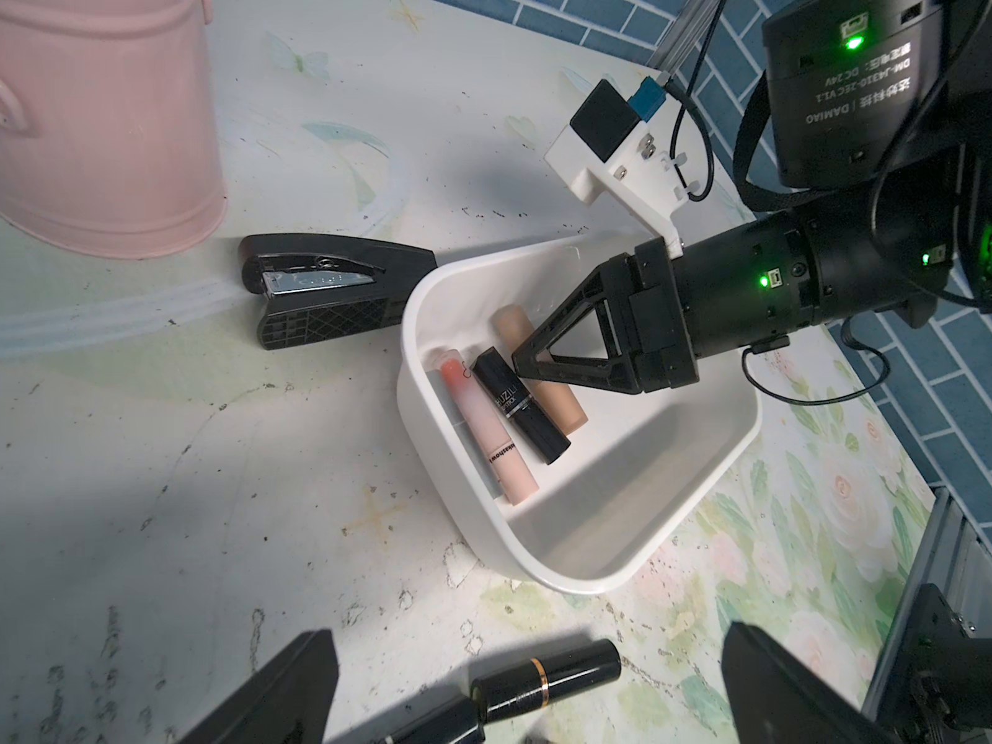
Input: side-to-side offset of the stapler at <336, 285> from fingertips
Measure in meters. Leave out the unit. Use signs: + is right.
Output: -0.100
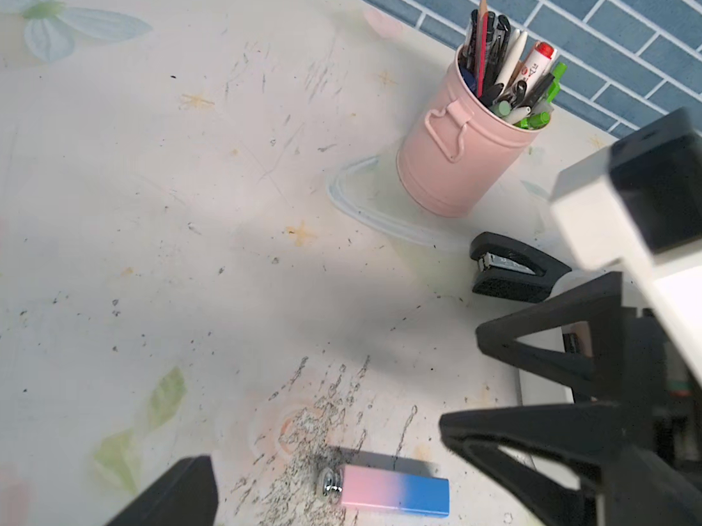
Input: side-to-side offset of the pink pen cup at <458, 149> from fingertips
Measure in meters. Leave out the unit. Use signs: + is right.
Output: 0.036
